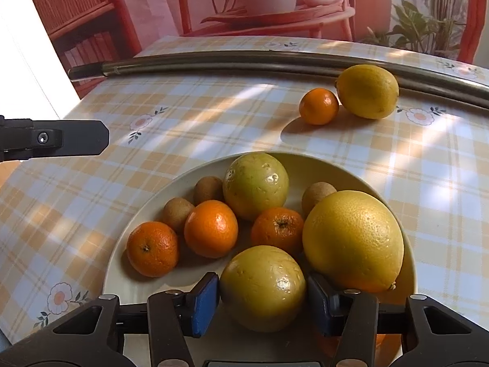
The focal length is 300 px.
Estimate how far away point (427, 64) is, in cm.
35.9
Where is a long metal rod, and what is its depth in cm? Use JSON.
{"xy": [321, 64], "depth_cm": 33.2}
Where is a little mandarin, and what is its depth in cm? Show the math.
Pixel: (210, 226)
Edges: (191, 249), (231, 209)
Size in the image = √((231 - 191)² + (249 - 209)²) = 57 px
Real size ≈ 3.7 cm
Depth = focal length · real size / size in the image = 300 · 3.7 / 57 = 19.5 cm
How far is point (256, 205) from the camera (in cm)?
20.1
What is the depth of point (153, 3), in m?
0.533
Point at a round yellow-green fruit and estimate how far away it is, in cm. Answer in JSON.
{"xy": [352, 239], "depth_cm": 15.1}
